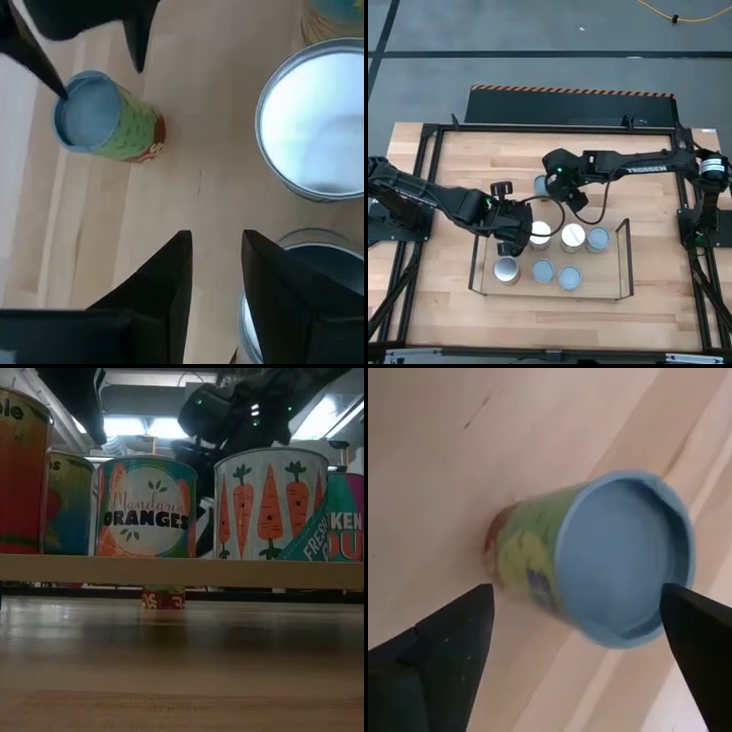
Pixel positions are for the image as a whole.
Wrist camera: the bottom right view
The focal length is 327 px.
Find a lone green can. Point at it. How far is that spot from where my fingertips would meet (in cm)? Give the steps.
Where the fingertips would meet: pixel (580, 605), depth ≈ 10.9 cm
Lone green can: pixel (598, 560), depth ≈ 12.0 cm
Forward = object depth − fingertip depth = 12.0 − 10.9 = 1.1 cm
Right of the fingertips ≈ 0.8 cm
Down from the fingertips ≈ -1.5 cm
Distance = √(forward² + right² + down²) = √(1.1² + 0.8² + (-1.5)²) = 2.0 cm
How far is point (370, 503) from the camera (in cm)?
15.6
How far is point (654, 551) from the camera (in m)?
0.132
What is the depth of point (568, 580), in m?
0.113
